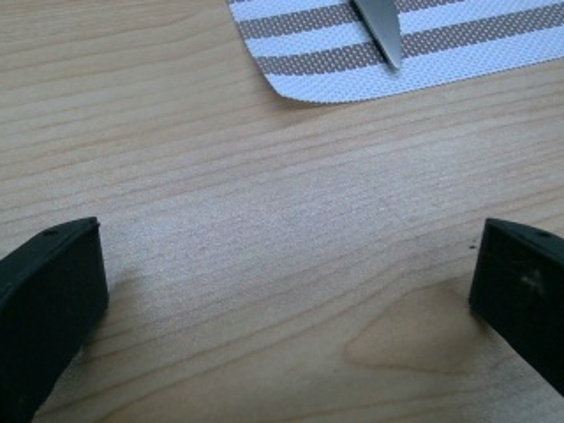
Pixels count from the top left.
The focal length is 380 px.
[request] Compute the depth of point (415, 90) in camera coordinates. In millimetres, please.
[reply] 132 mm
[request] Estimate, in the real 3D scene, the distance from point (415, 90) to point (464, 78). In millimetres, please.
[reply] 19 mm
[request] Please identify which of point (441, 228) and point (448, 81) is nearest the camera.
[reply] Point (441, 228)
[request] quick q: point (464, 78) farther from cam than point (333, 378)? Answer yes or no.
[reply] Yes
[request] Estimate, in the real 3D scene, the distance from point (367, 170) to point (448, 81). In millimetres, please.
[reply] 48 mm
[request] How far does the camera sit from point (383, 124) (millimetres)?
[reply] 125 mm
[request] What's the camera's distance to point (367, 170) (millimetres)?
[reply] 117 mm
